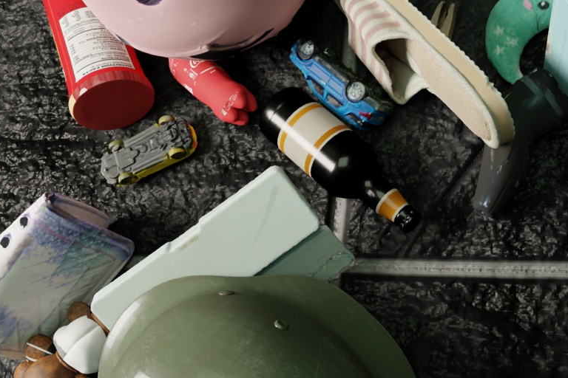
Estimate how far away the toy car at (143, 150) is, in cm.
71.3
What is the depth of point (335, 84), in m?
0.645
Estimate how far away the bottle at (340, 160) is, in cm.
63.4
